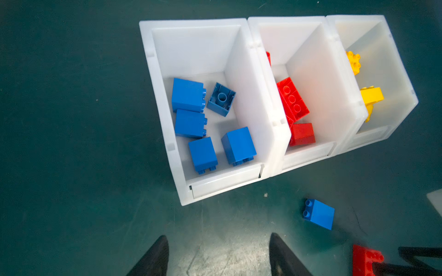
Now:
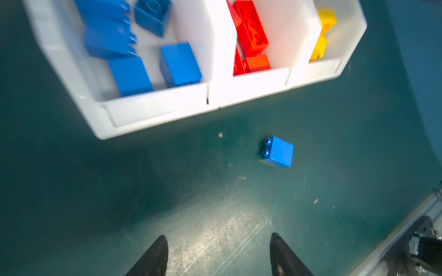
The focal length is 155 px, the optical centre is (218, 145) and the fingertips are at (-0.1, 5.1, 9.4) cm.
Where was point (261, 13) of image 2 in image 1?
[300, 89]
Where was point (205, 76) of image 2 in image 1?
[260, 155]
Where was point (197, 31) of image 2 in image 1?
[254, 116]
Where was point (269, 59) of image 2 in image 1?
[313, 129]
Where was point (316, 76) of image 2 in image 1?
[362, 143]
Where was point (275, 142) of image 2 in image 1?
[316, 205]
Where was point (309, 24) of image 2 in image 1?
[355, 112]
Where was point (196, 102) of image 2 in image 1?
[251, 177]
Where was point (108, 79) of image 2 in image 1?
[185, 153]
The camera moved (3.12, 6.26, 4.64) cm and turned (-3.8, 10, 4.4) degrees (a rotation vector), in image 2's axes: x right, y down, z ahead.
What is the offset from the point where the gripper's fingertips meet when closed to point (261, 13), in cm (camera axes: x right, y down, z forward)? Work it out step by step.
Match in image 1: (300, 89)
Lens distortion: small, but non-square pixels can throw off triangulation
Depth ≈ 21.4 cm
Right of the camera ≈ 5.9 cm
Down from the camera ≈ -17.2 cm
Offset = (right, down, depth) - fingertips = (5.9, -17.2, 21.4) - (-0.1, 5.1, 9.4) = (6.0, -22.3, 12.0) cm
Between the fingers? no
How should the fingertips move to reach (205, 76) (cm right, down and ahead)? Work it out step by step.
Match in image 1: (260, 155)
Lens distortion: small
Without the rotation = (260, 155) rotated by (3.8, -10, -4.4) degrees = (232, 142)
Shift in y = 142 - 76 = 66 px
Pixels from centre = 142 - 145 = -3 px
Depth = (focal length · move down - pixels from centre · move ahead) / shift = (155 · 6.26 - (-3) · 4.64) / 66 = (970.3 - (-13.92)) / 66 = 984.22 / 66 = 14.9 cm
Right of the camera ≈ -1.2 cm
Down from the camera ≈ -6.3 cm
Offset = (right, down, depth) - fingertips = (-1.2, -6.3, 14.9) - (-0.1, 5.1, 9.4) = (-1.1, -11.4, 5.5) cm
Between the fingers? no
